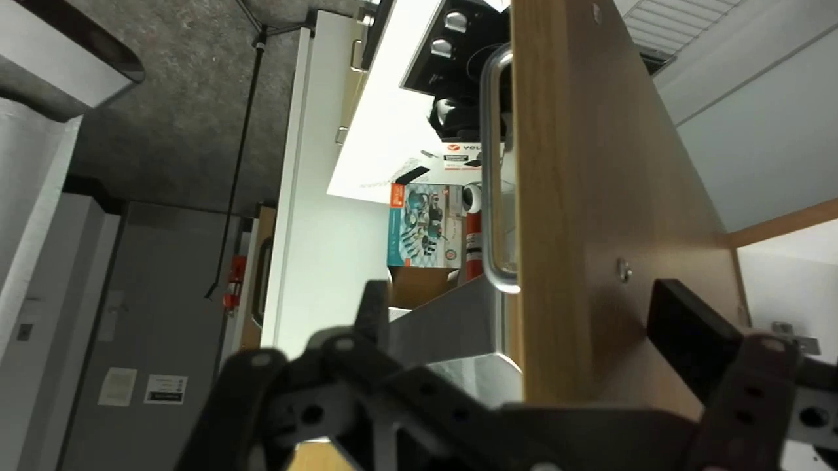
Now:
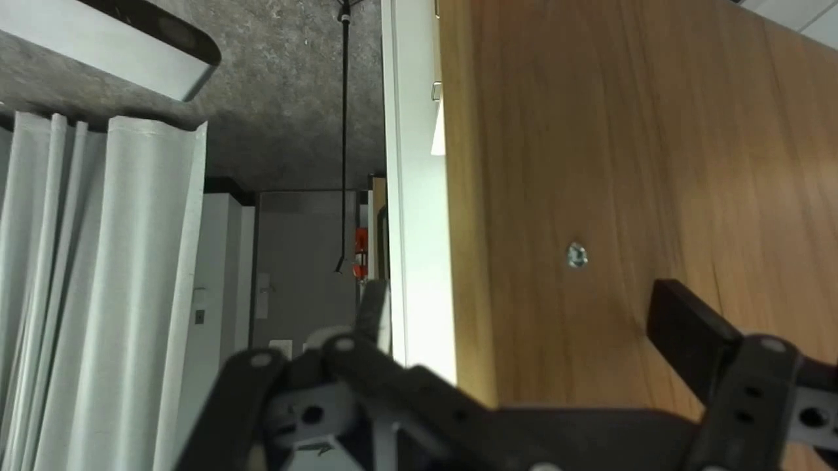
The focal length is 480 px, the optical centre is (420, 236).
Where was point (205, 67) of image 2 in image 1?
[127, 82]
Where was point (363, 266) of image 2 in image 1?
[235, 296]
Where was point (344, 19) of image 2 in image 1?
[259, 47]
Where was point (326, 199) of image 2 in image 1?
[206, 220]
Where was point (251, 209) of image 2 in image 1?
[116, 218]
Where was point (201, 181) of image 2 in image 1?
[61, 178]
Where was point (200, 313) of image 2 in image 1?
[26, 327]
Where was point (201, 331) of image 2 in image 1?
[22, 350]
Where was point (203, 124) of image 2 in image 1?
[77, 118]
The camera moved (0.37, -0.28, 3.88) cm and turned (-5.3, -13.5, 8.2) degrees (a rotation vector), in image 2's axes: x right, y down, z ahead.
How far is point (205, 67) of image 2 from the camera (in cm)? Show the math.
Match in image 1: (127, 82)
Lens distortion: small
With the camera's turn undone = (127, 82) rotated by (5.3, 13.5, -8.2) degrees = (239, 84)
Disparity in x = 239 - 205 = 34 px
Pixels from centre = 239 - 420 = -181 px
Depth = (focal length × move right - pixels from centre × move ahead) / disparity = (480 × 0.37 - (-181) × 3.88) / 34 = (177.6 - (-702.28)) / 34 = 879.88 / 34 = 25.9 cm
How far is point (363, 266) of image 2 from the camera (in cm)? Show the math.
Match in image 1: (235, 296)
Lens distortion: small
With the camera's turn undone = (235, 296) rotated by (5.3, 13.5, -8.2) degrees = (363, 265)
Disparity in y = 265 - 266 = -1 px, too small to triangulate
Depth by eye ≈ 354.1 cm
